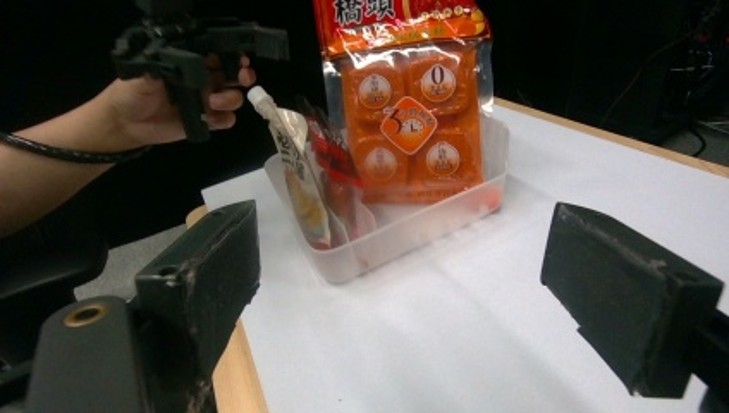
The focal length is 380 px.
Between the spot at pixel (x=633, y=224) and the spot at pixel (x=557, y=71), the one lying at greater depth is the spot at pixel (x=557, y=71).
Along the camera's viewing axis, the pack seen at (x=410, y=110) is 40 centimeters out.
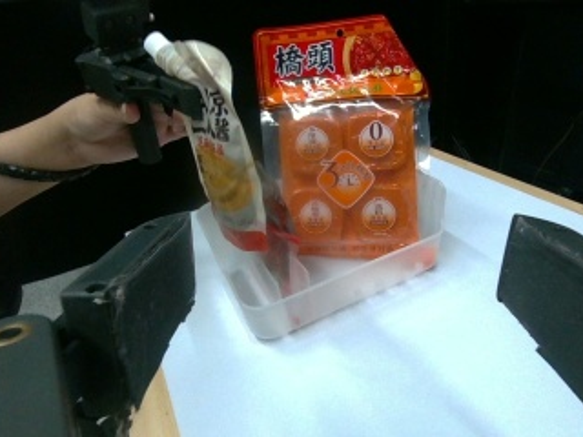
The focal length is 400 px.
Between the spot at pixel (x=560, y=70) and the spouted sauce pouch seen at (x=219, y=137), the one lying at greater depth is the spot at pixel (x=560, y=70).
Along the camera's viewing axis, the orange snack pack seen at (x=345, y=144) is 42 centimeters out.
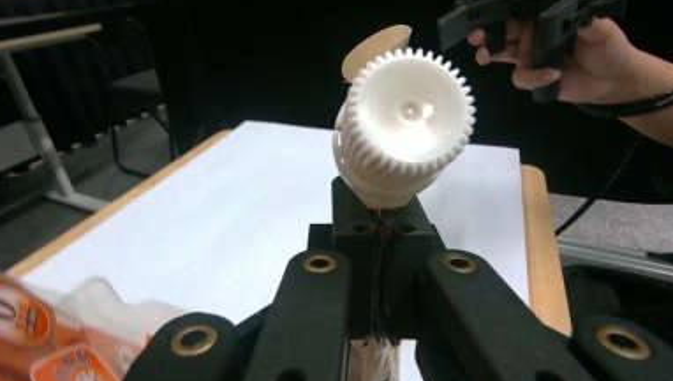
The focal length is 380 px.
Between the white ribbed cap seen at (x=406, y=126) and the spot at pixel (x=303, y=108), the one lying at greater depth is the spot at pixel (x=303, y=108).
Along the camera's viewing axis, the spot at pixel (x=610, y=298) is 40 centimeters out.
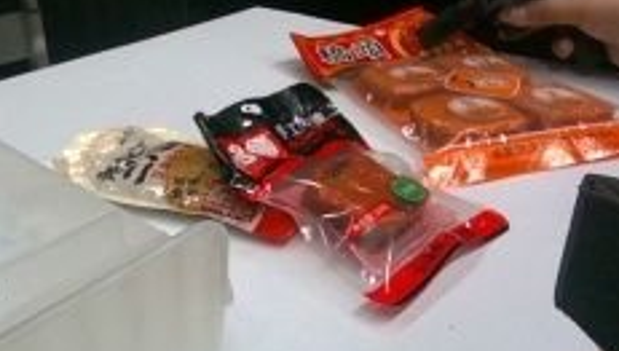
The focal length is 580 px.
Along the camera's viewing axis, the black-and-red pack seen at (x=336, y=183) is 30 centimeters out.
